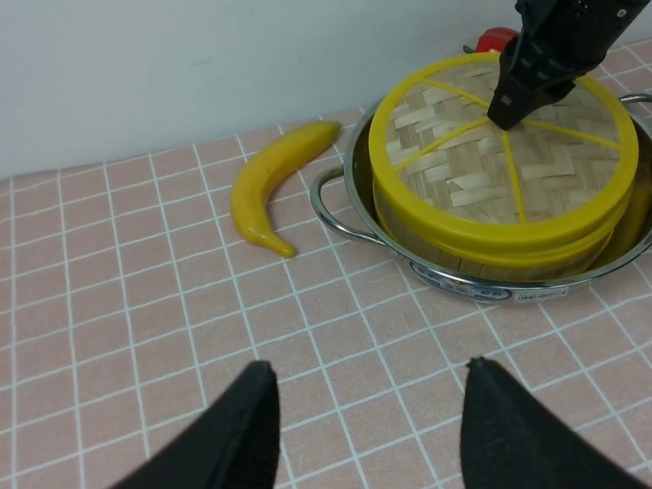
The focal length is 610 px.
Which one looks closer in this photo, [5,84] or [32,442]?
[32,442]

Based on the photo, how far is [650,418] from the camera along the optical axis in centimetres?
43.5

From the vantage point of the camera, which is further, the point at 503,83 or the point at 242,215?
the point at 242,215

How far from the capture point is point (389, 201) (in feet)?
1.614

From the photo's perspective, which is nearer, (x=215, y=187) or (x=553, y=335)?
(x=553, y=335)

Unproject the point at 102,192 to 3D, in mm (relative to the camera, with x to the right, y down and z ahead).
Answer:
(-227, -53, 640)

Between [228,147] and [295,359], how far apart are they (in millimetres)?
276

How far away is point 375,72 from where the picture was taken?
2.217 feet

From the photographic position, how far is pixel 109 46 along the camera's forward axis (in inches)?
23.03

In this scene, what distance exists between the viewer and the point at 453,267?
487 mm

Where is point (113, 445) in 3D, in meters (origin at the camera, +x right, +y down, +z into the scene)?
(-0.156, 0.148, 0.461)

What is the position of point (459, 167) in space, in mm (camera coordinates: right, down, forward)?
(105, -61, 479)

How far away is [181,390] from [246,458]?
416 mm

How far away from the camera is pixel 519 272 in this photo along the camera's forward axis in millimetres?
471

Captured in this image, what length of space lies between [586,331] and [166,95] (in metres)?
0.459

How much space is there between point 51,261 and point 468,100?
40.4cm

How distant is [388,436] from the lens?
44.6cm

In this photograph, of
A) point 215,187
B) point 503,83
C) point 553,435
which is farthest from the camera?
point 215,187

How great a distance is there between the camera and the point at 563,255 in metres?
0.456

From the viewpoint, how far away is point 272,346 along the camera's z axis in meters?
0.504

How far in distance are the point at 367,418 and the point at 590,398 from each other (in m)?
0.167

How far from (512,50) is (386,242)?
0.167m

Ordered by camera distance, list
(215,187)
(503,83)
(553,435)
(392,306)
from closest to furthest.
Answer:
(553,435)
(503,83)
(392,306)
(215,187)
